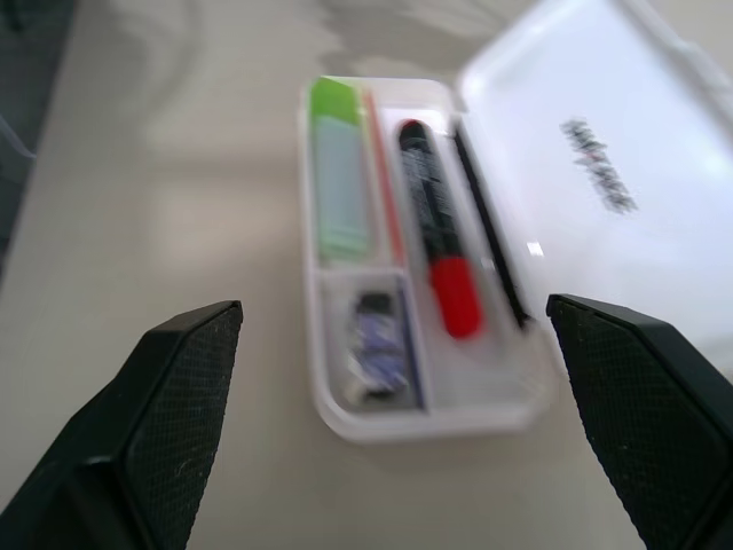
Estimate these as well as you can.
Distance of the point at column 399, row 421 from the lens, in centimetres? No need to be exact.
17

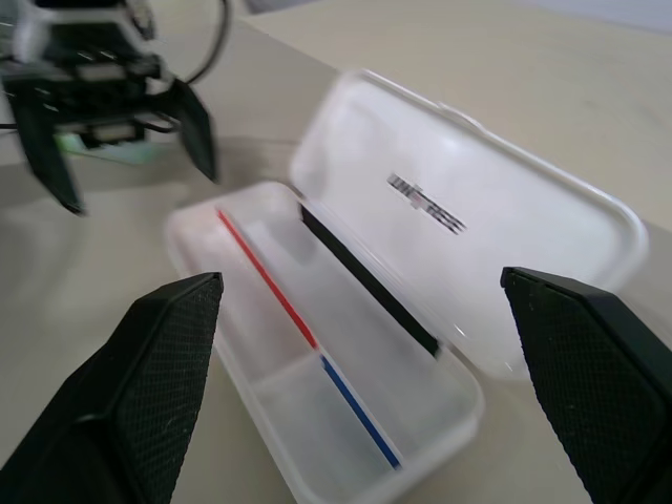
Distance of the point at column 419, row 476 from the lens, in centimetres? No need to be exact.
16

